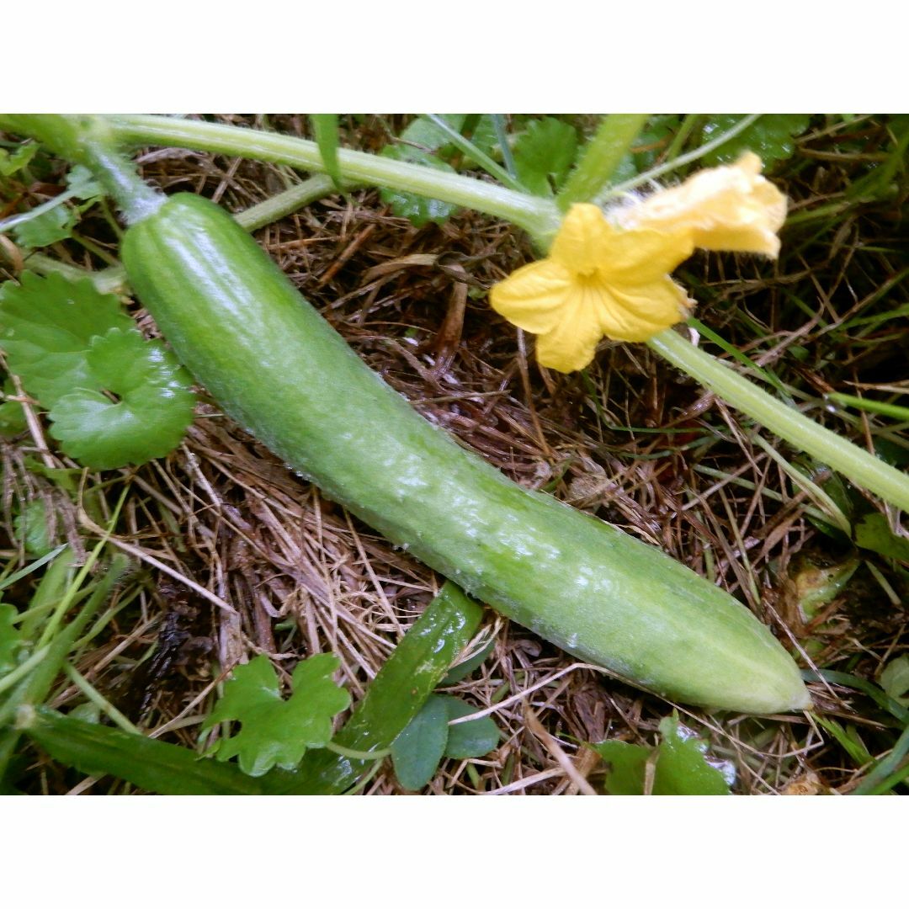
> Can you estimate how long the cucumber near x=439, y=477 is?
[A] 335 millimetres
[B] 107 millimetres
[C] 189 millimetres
C
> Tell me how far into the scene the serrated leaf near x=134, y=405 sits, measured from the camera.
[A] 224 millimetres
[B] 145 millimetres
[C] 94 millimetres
A
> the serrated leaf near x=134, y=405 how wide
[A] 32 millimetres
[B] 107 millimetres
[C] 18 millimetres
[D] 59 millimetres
A
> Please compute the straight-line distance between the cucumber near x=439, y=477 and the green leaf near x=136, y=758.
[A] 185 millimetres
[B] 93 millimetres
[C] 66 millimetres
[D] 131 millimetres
B
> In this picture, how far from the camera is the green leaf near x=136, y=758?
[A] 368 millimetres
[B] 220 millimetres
B
